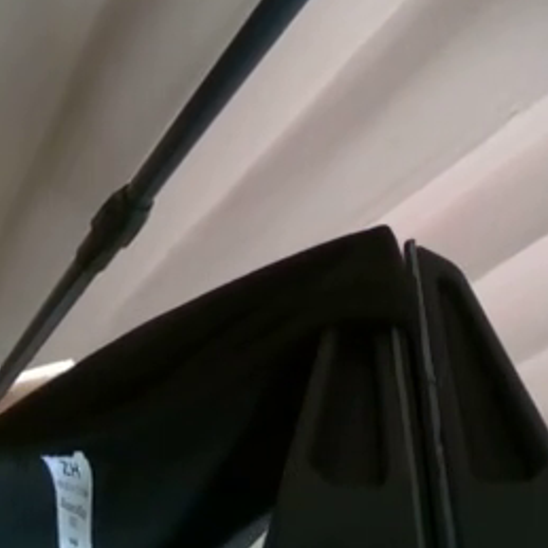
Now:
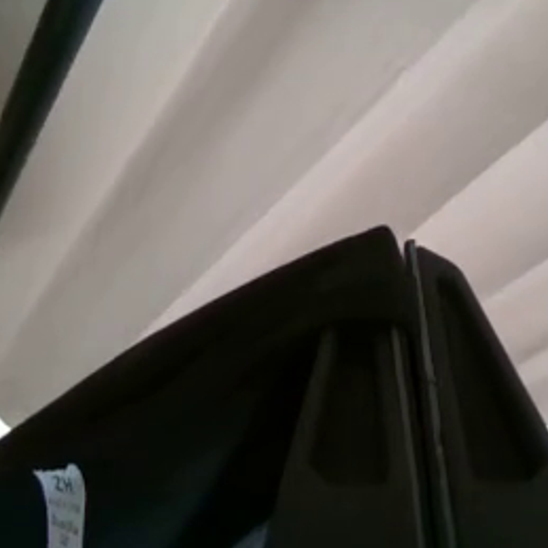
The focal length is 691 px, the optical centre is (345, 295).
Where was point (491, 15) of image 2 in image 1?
out of view
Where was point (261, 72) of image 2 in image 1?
[386, 101]
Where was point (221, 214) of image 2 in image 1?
[325, 225]
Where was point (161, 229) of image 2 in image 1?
[269, 230]
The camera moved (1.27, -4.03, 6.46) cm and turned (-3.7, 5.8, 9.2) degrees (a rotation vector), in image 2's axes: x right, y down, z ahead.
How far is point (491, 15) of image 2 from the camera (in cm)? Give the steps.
In image 1: out of view, so can't triangulate
Depth by eye ≈ 59.5 cm
